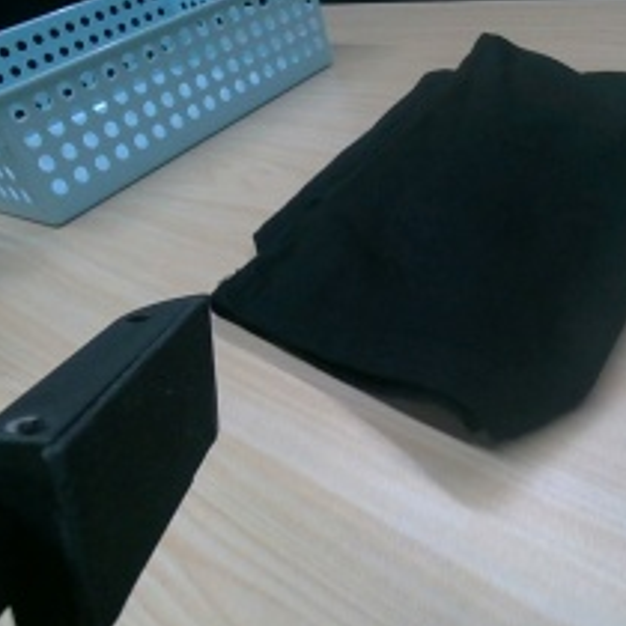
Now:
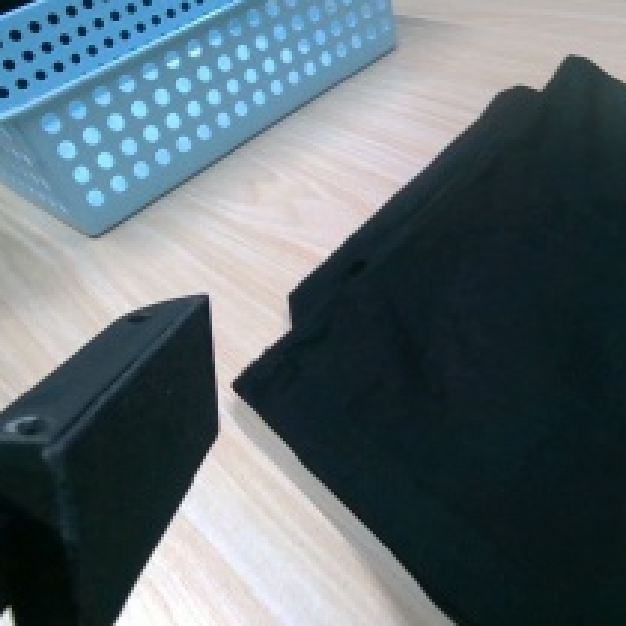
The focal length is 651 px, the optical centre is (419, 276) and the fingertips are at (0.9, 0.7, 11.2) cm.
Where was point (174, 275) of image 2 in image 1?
[141, 243]
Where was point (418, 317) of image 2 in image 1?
[372, 226]
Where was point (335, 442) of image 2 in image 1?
[307, 319]
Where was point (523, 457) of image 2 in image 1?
[471, 296]
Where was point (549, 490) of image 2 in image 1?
[496, 312]
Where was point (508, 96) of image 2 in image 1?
[432, 76]
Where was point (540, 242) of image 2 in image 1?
[472, 162]
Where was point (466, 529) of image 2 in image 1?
[429, 348]
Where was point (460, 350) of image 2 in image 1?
[411, 241]
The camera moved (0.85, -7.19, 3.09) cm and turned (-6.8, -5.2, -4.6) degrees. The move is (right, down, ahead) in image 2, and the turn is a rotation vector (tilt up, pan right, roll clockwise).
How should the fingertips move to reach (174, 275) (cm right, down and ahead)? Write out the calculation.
In image 1: (141, 243)
Lens distortion: small
With the camera's turn undone = (141, 243) rotated by (6.8, 5.2, 4.6) degrees = (211, 148)
Parallax in y = 148 − 275 = -127 px
Pixels from centre = 148 − 276 = -128 px
Depth = (focal length × move down − pixels from centre × move ahead) ÷ parallax = (651 × (-7.19) − (-128) × 3.09) ÷ (-127) = (-4680.69 − (-395.52)) ÷ (-127) = -4285.17 ÷ (-127) = 33.7 cm
Right of the camera = (x − centre x) × depth ÷ focal length = (174 − 419) × 33.7 ÷ 651 = -12.7 cm
Down from the camera = (y − centre y) × depth ÷ focal length = (275 − 276) × 33.7 ÷ 651 = -0.1 cm
From the fingertips = (right, down, depth) − fingertips = (-12.7, -0.1, 33.7) − (0.9, 0.7, 11.2) = (-13.6, -0.8, 22.5) cm
Between the fingers? no
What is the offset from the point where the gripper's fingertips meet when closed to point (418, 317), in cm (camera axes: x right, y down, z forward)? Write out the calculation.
In image 1: (372, 226)
Lens distortion: small
With the camera's turn undone = (372, 226) rotated by (6.8, 5.2, 4.6) degrees = (438, 146)
Parallax in y = 146 − 317 = -171 px
Pixels from centre = 146 − 276 = -130 px
Depth = (focal length × move down − pixels from centre × move ahead) ÷ parallax = (651 × (-7.19) − (-130) × 3.09) ÷ (-171) = (-4680.69 − (-401.7)) ÷ (-171) = -4278.99 ÷ (-171) = 25.0 cm
Right of the camera = (x − centre x) × depth ÷ focal length = (418 − 419) × 25.0 ÷ 651 = 0.0 cm
Down from the camera = (y − centre y) × depth ÷ focal length = (317 − 276) × 25.0 ÷ 651 = 1.6 cm
From the fingertips = (right, down, depth) − fingertips = (0.0, 1.6, 25.0) − (0.9, 0.7, 11.2) = (-0.9, 0.9, 13.8) cm
Between the fingers? no
